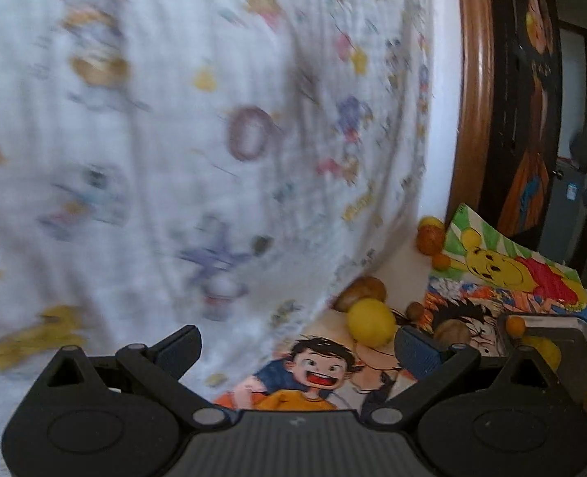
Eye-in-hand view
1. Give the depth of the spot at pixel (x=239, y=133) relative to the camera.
0.169 m.
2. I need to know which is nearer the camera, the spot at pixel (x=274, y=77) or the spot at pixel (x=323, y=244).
The spot at pixel (x=274, y=77).
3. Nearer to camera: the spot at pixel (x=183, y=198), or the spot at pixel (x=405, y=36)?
The spot at pixel (x=183, y=198).
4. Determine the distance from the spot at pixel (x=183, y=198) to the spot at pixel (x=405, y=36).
0.325 m.
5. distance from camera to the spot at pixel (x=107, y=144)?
0.115 m.
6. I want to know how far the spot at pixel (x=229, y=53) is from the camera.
0.146 m.
